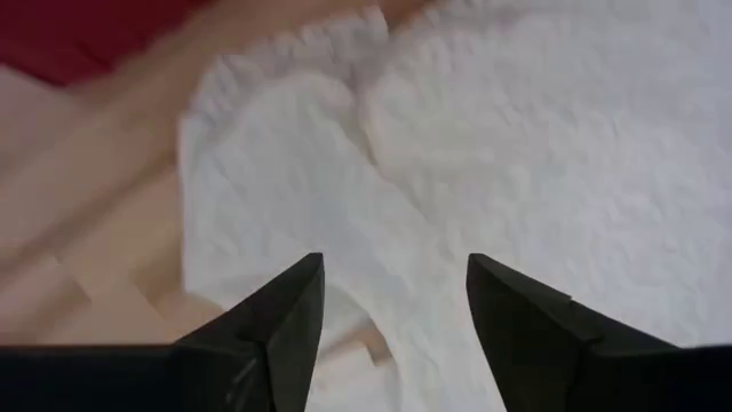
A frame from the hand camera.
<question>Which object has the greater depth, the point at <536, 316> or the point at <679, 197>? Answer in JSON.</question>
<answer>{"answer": "point at <679, 197>"}</answer>
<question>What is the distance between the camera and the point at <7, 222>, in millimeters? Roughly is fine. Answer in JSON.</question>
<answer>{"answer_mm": 266}</answer>
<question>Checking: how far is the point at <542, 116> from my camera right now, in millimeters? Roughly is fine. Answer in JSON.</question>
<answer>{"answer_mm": 329}</answer>
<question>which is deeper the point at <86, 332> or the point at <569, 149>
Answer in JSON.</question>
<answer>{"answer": "point at <569, 149>"}</answer>
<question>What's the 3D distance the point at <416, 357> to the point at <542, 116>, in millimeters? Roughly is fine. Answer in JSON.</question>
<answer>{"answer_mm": 236}</answer>
